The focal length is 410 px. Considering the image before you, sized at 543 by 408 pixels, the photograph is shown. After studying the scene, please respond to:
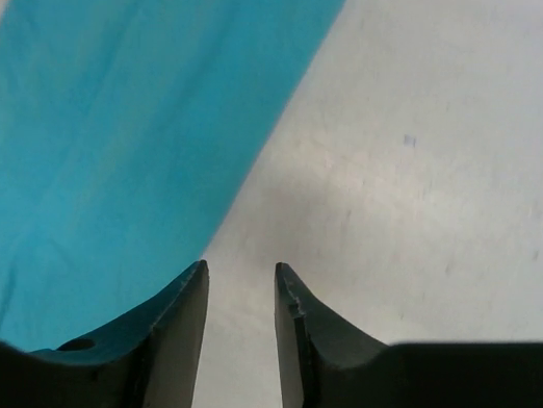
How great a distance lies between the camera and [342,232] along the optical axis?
23.9 cm

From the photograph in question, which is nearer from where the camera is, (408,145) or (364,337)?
(364,337)

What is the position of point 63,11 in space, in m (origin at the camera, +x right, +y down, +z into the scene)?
(-0.124, -0.115, 0.244)

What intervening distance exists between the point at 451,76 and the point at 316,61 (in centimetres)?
7.5

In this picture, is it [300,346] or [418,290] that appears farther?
[418,290]

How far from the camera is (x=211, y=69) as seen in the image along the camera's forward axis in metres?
0.236

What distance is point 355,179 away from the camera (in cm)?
23.8

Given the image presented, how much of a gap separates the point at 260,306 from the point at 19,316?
0.158 m

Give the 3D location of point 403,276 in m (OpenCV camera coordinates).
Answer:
(0.076, 0.042, 0.237)

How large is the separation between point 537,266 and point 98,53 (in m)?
0.283

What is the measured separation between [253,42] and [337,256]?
13.1 cm

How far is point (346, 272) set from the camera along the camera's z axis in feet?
0.787

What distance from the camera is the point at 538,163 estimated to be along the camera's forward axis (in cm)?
22.9

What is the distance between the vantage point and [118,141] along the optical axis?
0.804ft

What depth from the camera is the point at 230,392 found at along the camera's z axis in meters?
0.248

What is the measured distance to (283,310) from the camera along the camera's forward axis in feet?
0.371

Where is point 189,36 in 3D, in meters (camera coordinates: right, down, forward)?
(-0.047, -0.095, 0.235)

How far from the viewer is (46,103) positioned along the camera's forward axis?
0.249 m

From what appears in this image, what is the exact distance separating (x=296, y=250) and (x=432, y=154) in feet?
0.308

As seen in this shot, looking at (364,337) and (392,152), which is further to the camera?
(392,152)

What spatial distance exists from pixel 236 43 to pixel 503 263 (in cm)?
19.6
